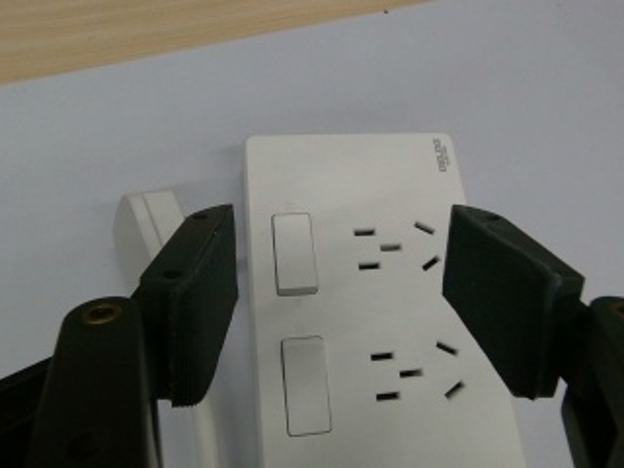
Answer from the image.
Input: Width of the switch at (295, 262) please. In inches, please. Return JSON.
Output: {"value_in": 0.5}
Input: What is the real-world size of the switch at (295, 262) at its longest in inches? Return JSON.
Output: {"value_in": 1.1}
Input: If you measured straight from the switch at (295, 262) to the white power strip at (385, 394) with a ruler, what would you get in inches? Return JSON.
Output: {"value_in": 2.1}
